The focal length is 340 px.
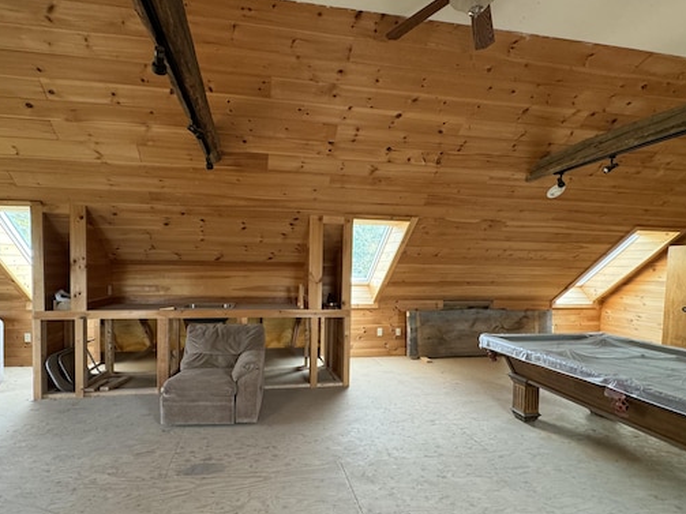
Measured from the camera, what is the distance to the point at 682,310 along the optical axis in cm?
479

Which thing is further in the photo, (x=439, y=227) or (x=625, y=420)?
(x=439, y=227)

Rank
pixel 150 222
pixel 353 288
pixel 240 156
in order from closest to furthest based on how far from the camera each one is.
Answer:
pixel 240 156, pixel 150 222, pixel 353 288

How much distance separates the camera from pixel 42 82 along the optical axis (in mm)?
2225

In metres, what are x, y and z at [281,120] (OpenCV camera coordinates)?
(-0.52, -1.09, 2.78)

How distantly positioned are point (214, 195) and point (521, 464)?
3421 millimetres

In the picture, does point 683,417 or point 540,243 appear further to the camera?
point 540,243

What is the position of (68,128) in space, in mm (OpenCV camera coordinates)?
(-2171, -999, 2520)

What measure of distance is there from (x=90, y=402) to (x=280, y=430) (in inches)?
79.7

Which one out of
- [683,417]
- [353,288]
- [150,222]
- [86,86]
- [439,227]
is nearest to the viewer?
[683,417]

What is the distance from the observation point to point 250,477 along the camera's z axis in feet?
6.53

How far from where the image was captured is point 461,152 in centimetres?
332

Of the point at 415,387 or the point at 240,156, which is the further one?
the point at 415,387

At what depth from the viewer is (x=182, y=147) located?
2837 mm

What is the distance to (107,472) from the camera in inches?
76.6

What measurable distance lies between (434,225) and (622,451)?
261cm

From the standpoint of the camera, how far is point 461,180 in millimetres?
3643

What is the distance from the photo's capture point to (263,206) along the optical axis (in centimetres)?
355

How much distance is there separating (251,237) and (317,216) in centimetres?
86

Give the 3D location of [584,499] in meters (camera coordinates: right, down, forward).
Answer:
(1.41, 1.45, 2.03)

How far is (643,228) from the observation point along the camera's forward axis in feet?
15.9

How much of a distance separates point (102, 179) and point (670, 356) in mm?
5038

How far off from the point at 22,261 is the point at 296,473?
14.3 feet
